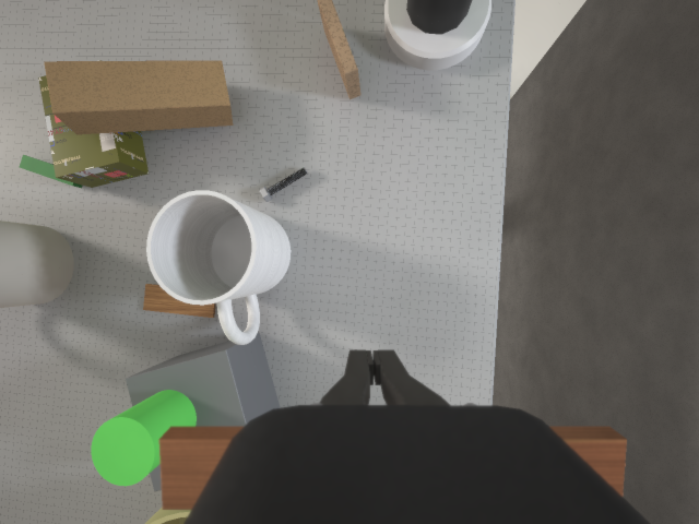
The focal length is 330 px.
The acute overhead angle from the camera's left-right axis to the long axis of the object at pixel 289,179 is 29 degrees.
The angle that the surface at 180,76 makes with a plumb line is 68 degrees.
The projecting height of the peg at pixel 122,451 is 1.8 inches.
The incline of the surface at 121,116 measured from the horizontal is 90 degrees.
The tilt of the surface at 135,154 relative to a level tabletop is 90 degrees.
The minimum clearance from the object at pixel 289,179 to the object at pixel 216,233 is 0.4 inches.
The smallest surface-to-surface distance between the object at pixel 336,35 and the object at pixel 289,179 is 2.9 inches.
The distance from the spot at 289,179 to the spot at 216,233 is 3.4 inches.
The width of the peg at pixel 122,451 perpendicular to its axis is 1.6 inches.
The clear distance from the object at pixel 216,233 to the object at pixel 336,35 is 5.1 inches.
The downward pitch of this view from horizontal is 84 degrees.
